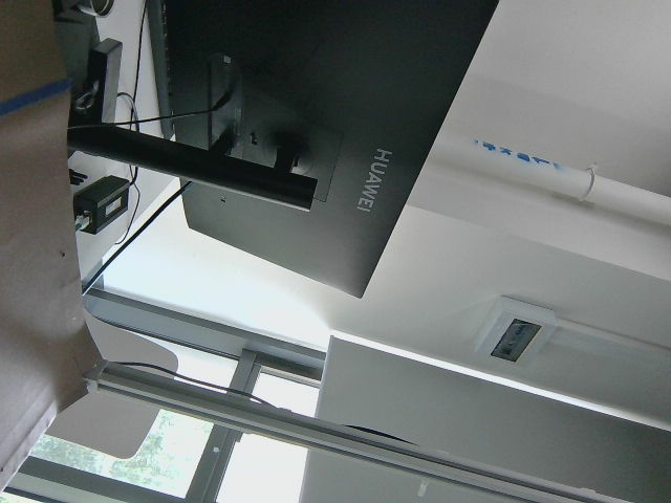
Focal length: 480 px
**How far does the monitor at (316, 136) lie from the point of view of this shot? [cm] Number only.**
57

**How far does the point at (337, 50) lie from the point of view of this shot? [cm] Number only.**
48

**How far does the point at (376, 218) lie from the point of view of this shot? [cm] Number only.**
64

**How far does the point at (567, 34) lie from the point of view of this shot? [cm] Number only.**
206

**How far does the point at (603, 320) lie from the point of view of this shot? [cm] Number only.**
204

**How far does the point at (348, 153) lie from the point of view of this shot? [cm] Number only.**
57

